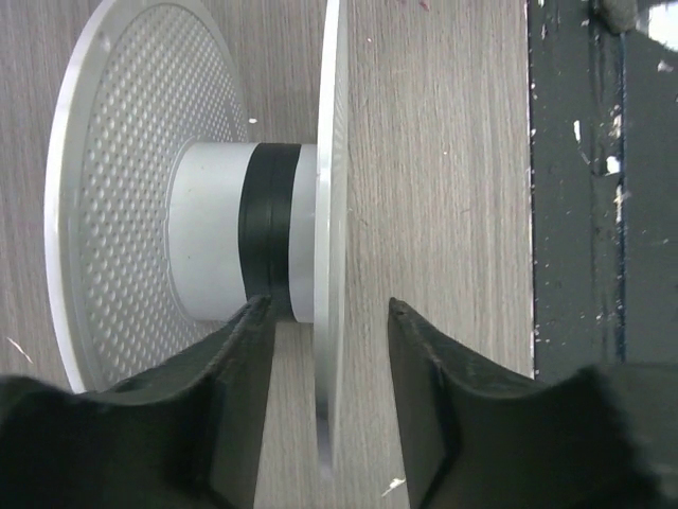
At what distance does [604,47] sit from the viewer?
277 mm

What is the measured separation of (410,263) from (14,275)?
28.8 cm

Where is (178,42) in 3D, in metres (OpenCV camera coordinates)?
(-0.060, -0.079, 0.153)

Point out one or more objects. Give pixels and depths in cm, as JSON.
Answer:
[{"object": "spool", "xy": [212, 228], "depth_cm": 15.2}]

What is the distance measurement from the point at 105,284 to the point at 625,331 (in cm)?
31.7

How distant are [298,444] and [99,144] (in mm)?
254

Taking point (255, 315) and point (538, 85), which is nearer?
point (255, 315)

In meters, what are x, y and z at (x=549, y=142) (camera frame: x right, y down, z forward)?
(0.143, -0.078, 0.283)

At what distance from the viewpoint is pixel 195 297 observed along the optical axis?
16.0cm

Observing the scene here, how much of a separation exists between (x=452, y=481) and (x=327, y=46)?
0.311 feet

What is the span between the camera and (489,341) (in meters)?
0.29

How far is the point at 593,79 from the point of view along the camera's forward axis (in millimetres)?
279

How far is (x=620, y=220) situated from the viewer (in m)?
0.28

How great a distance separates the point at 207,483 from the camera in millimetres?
70

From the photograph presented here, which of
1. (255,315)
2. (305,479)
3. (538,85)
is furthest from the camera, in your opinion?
(305,479)

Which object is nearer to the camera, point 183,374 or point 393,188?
point 183,374

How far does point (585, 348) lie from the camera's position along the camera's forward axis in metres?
0.29

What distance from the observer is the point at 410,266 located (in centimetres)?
29.1
